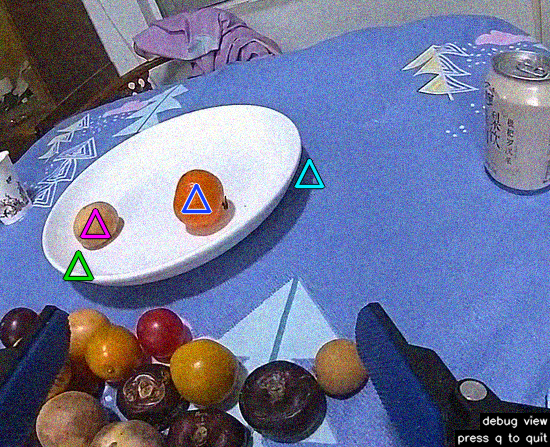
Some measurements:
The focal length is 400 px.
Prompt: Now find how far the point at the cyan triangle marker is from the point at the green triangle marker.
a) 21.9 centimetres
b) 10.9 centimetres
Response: a

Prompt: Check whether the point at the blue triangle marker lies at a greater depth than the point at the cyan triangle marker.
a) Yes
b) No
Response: b

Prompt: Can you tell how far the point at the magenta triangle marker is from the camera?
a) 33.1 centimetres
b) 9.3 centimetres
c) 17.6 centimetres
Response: a

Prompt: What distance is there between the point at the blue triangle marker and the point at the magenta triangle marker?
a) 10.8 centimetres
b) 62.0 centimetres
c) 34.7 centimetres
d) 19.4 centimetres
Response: a

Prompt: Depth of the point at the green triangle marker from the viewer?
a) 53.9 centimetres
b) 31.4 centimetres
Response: b

